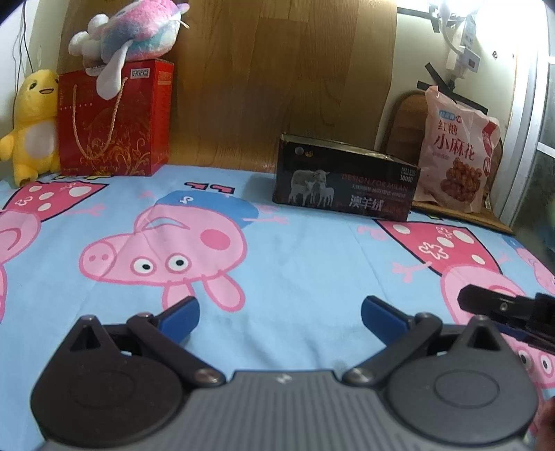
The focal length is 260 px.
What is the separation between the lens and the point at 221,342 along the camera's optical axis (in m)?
0.140

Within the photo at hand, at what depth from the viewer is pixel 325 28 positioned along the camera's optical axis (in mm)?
337

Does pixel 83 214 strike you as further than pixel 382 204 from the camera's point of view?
No

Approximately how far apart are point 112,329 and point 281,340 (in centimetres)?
9.9

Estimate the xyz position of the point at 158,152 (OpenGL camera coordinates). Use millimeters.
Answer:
(-212, 145, -384)

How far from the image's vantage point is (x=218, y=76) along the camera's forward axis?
38.6 cm

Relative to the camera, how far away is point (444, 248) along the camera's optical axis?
28.3cm

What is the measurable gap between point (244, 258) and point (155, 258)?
0.247ft

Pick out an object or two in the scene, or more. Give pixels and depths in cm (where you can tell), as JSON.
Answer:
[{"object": "yellow plush", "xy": [31, 125]}, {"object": "pink snack bag", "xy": [454, 156], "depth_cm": 38.1}, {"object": "blue sheet", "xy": [295, 260], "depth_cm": 22.2}, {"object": "pink-blue plush", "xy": [131, 31]}, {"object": "red gift bag", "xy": [114, 121], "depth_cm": 30.7}, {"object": "black box", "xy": [347, 183], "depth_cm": 31.4}]

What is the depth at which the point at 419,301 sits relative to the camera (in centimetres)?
19.3

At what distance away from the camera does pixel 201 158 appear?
0.463 metres

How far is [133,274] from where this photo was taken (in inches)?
6.77

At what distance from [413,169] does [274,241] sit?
0.704 feet

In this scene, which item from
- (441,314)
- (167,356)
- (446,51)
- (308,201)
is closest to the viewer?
(167,356)

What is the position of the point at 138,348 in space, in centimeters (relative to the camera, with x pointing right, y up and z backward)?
(-5.3, -4.1, -7.8)

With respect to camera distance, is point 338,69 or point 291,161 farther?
point 338,69

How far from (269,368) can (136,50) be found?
0.417m

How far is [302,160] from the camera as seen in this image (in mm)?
300
